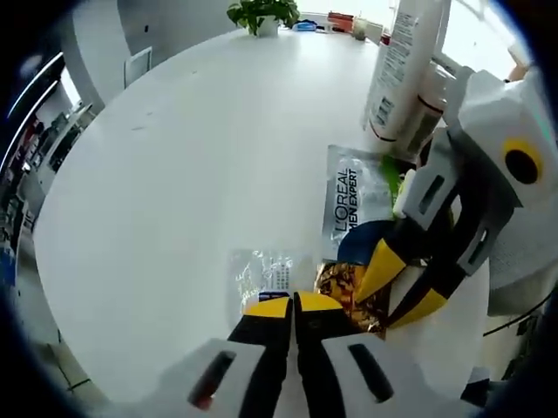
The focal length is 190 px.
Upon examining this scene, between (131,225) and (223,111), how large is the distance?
19.7 cm

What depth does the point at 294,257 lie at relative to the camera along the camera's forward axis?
13.5cm

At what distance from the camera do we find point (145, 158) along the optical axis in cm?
20.1

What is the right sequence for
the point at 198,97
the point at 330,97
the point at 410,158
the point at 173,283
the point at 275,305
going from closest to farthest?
the point at 275,305
the point at 173,283
the point at 410,158
the point at 330,97
the point at 198,97

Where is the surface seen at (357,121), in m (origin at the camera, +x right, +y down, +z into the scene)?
(0.099, -0.115, 0.212)

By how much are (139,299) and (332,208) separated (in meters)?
0.198

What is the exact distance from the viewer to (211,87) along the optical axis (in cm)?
28.7

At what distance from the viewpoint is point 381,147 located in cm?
16.2

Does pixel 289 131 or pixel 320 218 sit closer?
pixel 320 218

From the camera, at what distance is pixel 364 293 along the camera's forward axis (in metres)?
0.106

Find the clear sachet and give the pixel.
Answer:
[266,272]

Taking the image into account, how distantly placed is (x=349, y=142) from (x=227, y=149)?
138 mm

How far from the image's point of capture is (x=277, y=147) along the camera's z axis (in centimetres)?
19.0

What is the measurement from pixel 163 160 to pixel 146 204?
2.50 inches

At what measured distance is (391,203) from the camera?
0.488 feet

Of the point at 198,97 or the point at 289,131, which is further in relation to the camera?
the point at 198,97

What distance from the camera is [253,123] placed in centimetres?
21.3

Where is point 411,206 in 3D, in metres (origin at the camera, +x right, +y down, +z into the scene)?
(0.076, -0.001, 0.090)
